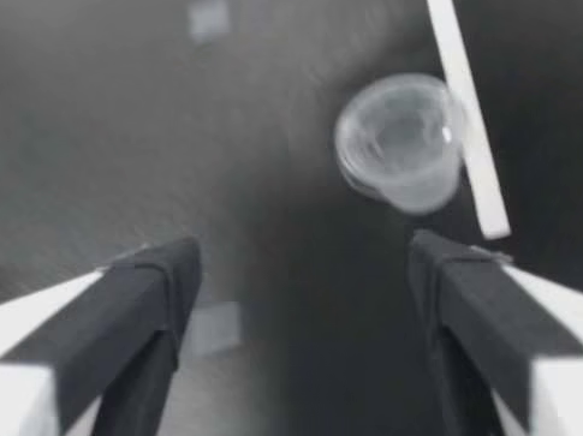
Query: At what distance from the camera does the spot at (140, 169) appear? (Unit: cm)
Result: Roughly 32.8cm.
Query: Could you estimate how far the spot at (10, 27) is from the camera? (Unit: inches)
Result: It's roughly 16.9in from the lens.
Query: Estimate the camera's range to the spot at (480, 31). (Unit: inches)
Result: About 11.8in.
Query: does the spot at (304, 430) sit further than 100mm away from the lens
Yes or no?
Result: Yes.
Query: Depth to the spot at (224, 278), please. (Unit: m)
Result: Close to 0.281m.
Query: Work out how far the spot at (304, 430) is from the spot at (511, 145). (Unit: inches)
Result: ~4.7in
